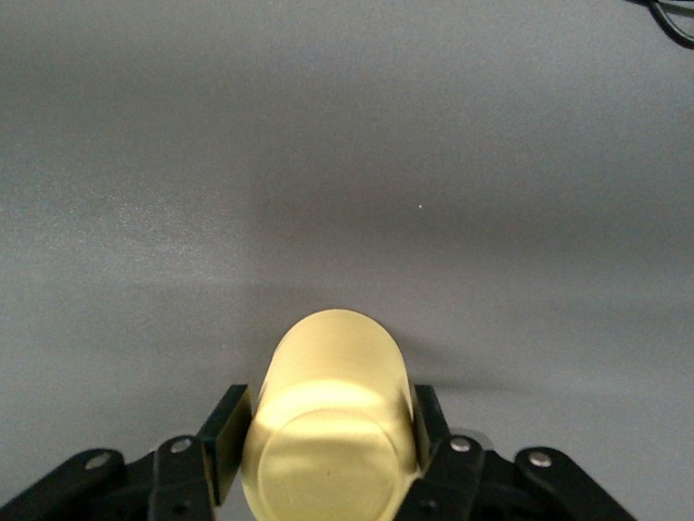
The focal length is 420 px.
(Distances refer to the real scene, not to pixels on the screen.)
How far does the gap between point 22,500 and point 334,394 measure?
7.8 cm

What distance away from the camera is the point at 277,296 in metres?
0.214

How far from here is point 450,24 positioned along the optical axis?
0.214m

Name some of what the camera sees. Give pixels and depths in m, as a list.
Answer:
- cup [335,369]: 0.140 m

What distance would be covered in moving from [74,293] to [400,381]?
171 millimetres

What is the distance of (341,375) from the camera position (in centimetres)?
13.7

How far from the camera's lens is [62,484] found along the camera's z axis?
0.097m

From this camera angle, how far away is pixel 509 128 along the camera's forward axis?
21.5 centimetres

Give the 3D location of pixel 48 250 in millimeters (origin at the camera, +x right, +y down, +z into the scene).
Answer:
(-154, -6, 212)

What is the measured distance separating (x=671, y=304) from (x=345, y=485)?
0.198 meters

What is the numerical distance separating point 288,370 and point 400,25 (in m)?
0.179

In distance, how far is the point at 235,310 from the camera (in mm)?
214

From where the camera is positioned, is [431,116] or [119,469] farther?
[431,116]

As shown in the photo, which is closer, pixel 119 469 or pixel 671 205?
pixel 119 469

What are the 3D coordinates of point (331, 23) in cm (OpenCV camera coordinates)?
(-1.0, -12.2, 21.3)

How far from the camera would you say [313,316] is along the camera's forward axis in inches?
8.27

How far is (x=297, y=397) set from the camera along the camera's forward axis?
0.130m
